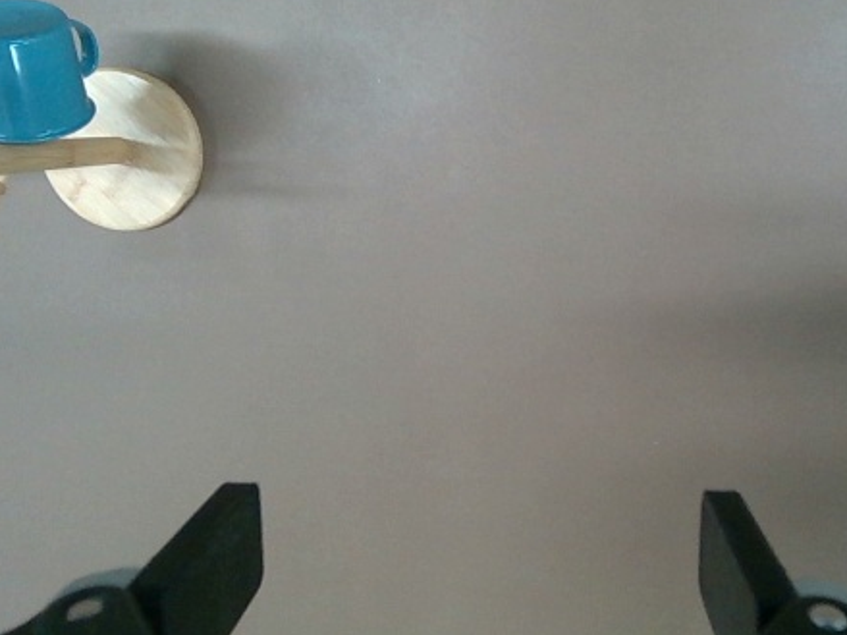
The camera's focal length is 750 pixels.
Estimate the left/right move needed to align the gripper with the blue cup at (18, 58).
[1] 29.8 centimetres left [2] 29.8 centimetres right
[1]

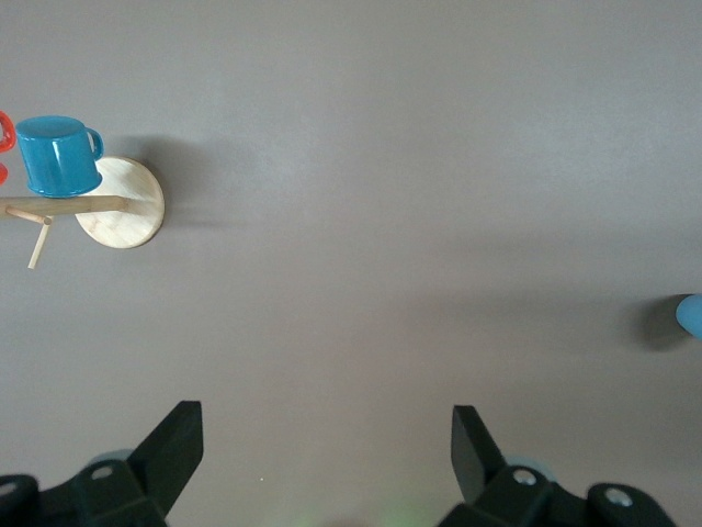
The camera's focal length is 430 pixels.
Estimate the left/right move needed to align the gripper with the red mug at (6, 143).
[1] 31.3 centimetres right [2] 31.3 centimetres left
[2]

